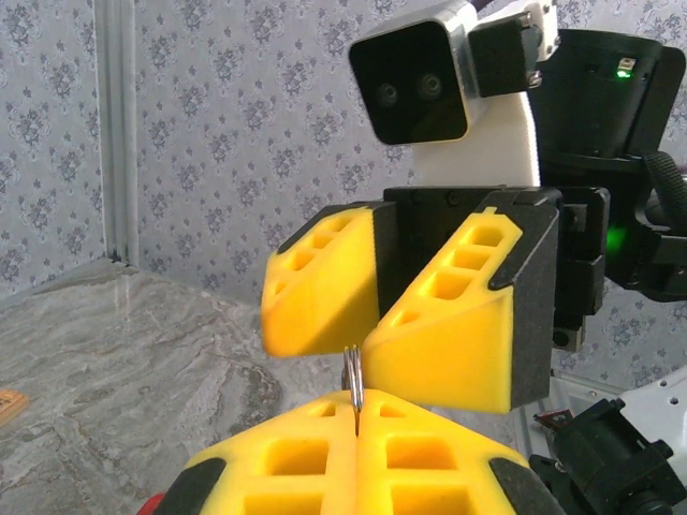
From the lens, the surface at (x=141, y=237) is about 81.2 centimetres away.
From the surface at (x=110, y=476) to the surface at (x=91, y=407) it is 9.7 centimetres.
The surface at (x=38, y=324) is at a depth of 55.6 centimetres.
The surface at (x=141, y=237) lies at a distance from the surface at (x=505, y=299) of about 83.8 centimetres.
